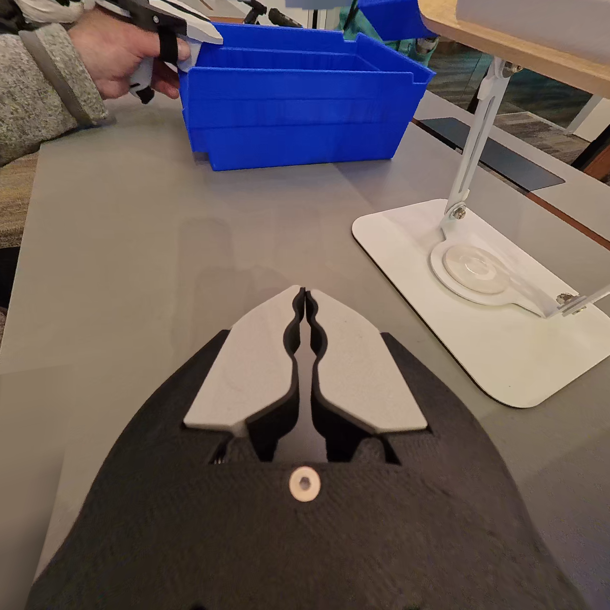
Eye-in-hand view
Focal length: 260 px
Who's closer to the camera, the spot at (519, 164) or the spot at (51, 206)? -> the spot at (51, 206)
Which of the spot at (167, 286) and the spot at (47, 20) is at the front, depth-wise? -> the spot at (167, 286)
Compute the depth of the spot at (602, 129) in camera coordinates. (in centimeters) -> 264.9cm
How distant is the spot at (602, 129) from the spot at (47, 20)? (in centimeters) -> 458.4cm
